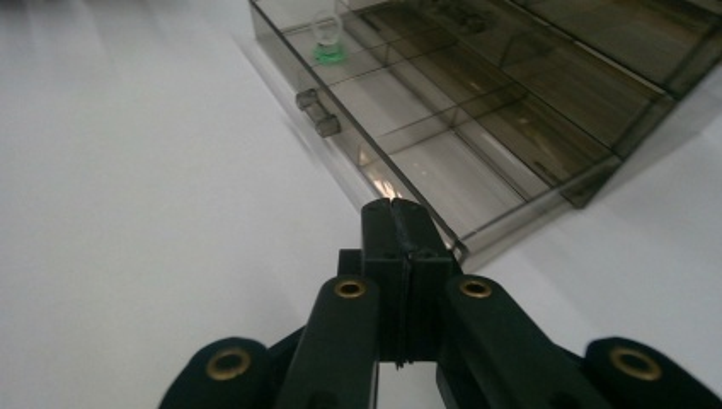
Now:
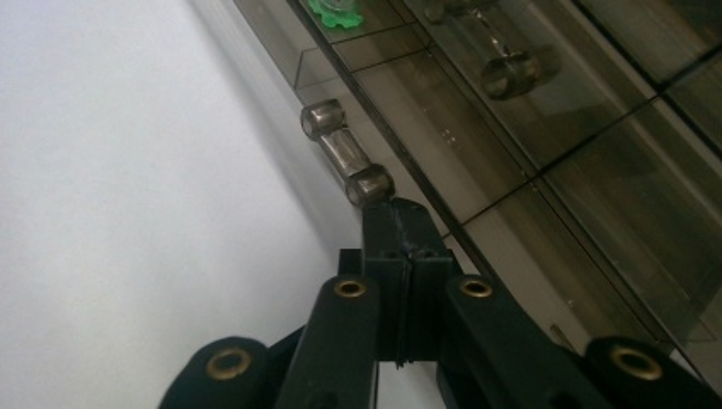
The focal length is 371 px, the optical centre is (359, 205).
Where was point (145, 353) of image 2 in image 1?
[325, 163]
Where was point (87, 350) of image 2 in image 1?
[302, 161]
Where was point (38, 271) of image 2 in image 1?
[279, 138]
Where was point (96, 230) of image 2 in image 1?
[297, 125]
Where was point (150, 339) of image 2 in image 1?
[326, 159]
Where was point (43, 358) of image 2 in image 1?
[287, 163]
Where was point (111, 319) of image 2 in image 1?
[309, 152]
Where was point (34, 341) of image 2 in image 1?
[283, 158]
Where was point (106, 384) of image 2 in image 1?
[312, 171]
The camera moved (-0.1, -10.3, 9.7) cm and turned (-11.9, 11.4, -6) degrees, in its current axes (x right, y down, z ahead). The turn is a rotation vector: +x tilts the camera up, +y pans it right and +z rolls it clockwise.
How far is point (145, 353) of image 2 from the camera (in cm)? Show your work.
Same point in image 1: (325, 163)
Lens distortion: small
Without the rotation = (325, 163) rotated by (11.9, -11.4, 6) degrees = (254, 71)
Parallax in y = 71 - 353 = -282 px
Pixels from centre = 71 - 205 = -134 px
Depth = (focal length * move down - pixels from centre * move ahead) / parallax = (371 * (-10.3) - (-134) * 9.7) / (-282) = (-3821.3 - (-1299.8)) / (-282) = -2521.5 / (-282) = 8.9 cm
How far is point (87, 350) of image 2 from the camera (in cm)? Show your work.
Same point in image 1: (302, 161)
Lens distortion: small
Without the rotation = (302, 161) rotated by (11.9, -11.4, 6) degrees = (228, 64)
Parallax in y = 64 - 350 = -286 px
Pixels from centre = 64 - 205 = -141 px
Depth = (focal length * move down - pixels from centre * move ahead) / parallax = (371 * (-10.3) - (-141) * 9.7) / (-286) = (-3821.3 - (-1367.7)) / (-286) = -2453.6 / (-286) = 8.6 cm
